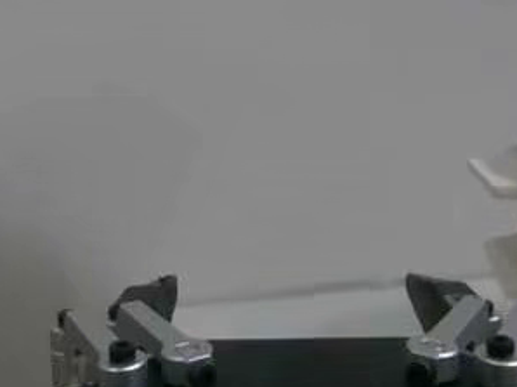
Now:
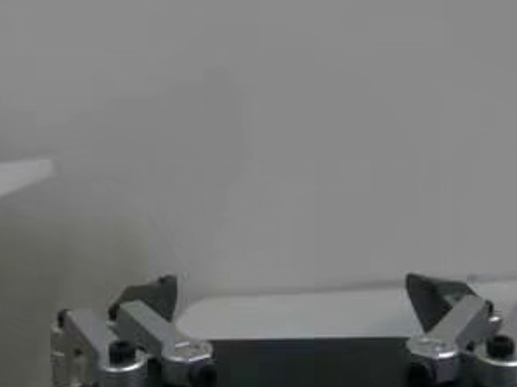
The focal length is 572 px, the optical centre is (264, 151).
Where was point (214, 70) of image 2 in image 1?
[141, 72]
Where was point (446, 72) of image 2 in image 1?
[373, 74]
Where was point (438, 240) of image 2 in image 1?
[367, 241]
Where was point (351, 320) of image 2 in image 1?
[281, 323]
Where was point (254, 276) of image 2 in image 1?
[184, 282]
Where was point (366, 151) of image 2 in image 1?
[296, 154]
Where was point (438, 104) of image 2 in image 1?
[365, 107]
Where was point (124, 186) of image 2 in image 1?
[48, 193]
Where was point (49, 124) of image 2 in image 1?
out of view
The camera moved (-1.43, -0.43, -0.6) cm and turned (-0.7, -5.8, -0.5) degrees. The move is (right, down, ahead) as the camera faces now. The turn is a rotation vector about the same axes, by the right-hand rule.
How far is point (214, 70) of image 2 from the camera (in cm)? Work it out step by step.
In image 1: (141, 72)
Lens distortion: small
Corrected for the turn = (141, 72) rotated by (0.7, 5.8, 0.5) degrees = (201, 65)
Disparity in x = 201 - 214 = -13 px
Pixels from centre = 201 - 264 = -63 px
Depth = (focal length * move right - pixels from centre * move ahead) / disparity = (572 * (-1.43) - (-63) * (-0.6)) / (-13) = (-817.96 - 37.8) / (-13) = -855.76 / (-13) = 65.8 cm
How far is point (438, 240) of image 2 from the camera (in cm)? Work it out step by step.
In image 1: (367, 241)
Lens distortion: small
Corrected for the turn = (367, 241) rotated by (0.7, 5.8, 0.5) degrees = (427, 237)
Disparity in x = 427 - 438 = -11 px
Pixels from centre = 427 - 264 = 163 px
Depth = (focal length * move right - pixels from centre * move ahead) / disparity = (572 * (-1.43) - 163 * (-0.6)) / (-11) = (-817.96 - (-97.8)) / (-11) = -720.16 / (-11) = 65.5 cm
